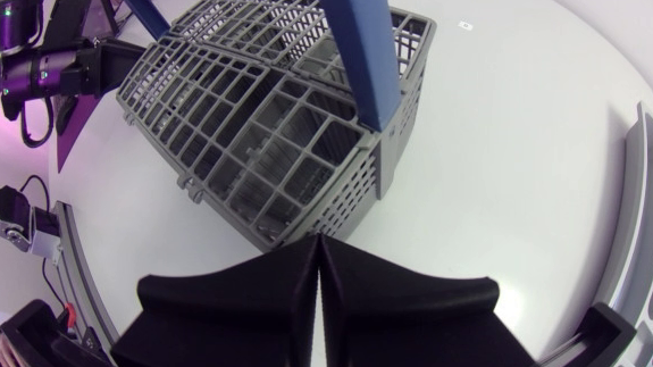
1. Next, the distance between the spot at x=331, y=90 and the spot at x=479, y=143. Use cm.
16.6 centimetres.
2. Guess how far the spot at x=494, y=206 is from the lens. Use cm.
18.9 centimetres.
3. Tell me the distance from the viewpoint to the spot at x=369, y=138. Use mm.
111 millimetres.
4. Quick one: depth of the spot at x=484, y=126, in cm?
21.2 centimetres.
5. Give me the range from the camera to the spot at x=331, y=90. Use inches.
4.8 inches.
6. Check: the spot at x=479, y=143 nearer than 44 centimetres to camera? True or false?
True.
